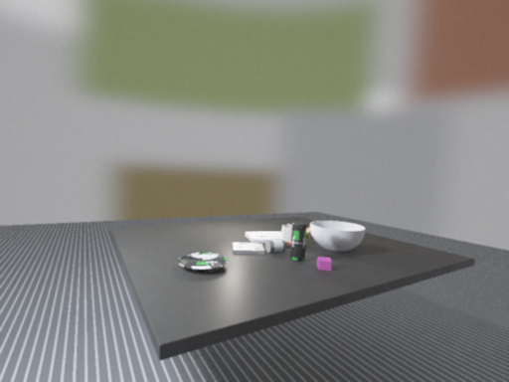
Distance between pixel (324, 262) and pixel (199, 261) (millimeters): 414
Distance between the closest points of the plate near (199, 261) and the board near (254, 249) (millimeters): 100
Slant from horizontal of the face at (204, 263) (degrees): 3
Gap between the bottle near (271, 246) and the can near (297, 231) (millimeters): 61
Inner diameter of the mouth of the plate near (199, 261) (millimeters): 153
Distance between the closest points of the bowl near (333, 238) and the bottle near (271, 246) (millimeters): 124
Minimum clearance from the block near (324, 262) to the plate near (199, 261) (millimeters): 296
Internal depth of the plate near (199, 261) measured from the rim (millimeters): 15
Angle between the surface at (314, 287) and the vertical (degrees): 90
